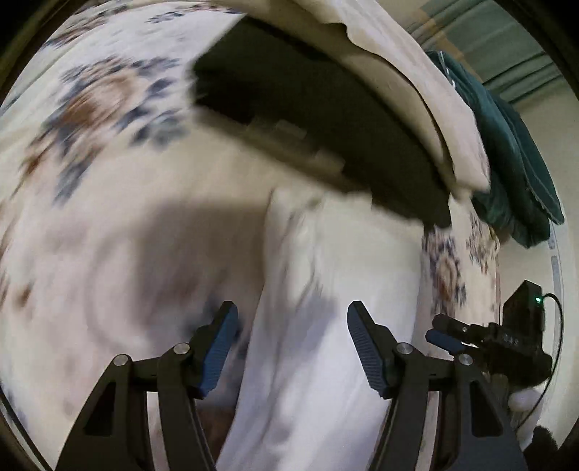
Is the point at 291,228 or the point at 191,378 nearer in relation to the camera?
the point at 191,378

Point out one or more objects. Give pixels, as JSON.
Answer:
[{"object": "soft white garment", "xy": [318, 326]}, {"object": "pale beige cloth", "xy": [415, 90]}, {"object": "cream bedsheet", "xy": [108, 108]}]

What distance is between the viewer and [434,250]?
11.33 inches

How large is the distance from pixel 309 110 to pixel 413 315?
246 millimetres

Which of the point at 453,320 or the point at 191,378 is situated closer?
the point at 191,378

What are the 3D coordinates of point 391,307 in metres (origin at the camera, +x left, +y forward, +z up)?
(-0.105, 0.212, -0.063)

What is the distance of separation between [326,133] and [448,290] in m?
0.315

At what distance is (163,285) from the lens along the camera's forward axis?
0.137 m

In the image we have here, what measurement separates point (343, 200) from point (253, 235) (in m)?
0.094

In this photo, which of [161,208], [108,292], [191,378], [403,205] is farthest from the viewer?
[403,205]

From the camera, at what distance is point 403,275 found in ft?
0.754

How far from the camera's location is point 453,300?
0.302m

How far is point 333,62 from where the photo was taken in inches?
3.83

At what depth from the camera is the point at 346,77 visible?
0.105m

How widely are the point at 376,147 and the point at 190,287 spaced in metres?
0.179

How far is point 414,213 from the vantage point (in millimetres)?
211

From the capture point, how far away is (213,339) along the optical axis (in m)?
0.082

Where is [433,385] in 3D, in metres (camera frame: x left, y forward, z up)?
(-0.054, 0.060, -0.053)
